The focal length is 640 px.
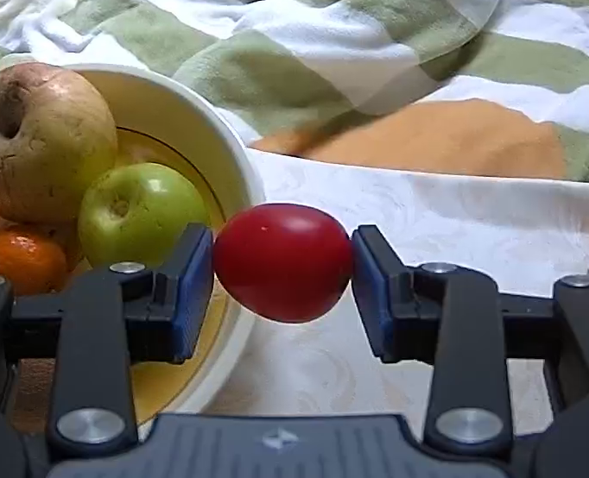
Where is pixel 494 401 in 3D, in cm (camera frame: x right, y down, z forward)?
(2.2, 1.9, 6.8)

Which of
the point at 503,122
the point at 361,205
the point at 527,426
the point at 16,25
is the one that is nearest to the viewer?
the point at 527,426

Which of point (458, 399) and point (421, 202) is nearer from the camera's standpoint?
point (458, 399)

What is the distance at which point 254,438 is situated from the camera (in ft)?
0.205

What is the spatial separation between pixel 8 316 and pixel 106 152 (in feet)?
0.589

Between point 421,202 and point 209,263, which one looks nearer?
point 209,263

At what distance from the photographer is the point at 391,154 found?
1.509ft

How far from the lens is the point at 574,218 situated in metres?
0.271

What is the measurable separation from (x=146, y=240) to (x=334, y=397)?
93mm

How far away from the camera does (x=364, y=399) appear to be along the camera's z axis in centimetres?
24.5

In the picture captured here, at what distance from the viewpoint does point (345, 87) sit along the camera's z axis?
49.2 centimetres

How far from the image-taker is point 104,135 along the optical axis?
0.838 ft

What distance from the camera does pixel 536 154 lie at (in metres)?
0.437

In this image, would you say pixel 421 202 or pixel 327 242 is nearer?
pixel 327 242

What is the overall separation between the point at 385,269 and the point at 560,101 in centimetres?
43.5

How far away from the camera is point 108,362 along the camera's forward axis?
76mm

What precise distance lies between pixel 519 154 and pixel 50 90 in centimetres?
32.4

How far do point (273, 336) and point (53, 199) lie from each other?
104 millimetres

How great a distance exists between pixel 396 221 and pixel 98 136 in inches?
5.32

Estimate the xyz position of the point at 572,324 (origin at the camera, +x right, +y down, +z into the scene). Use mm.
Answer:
(38, 13, 83)

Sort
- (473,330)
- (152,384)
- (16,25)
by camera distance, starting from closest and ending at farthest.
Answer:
(473,330) → (152,384) → (16,25)

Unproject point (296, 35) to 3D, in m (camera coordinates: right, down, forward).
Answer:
(0.002, -0.158, 0.485)

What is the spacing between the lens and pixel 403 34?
0.499 m
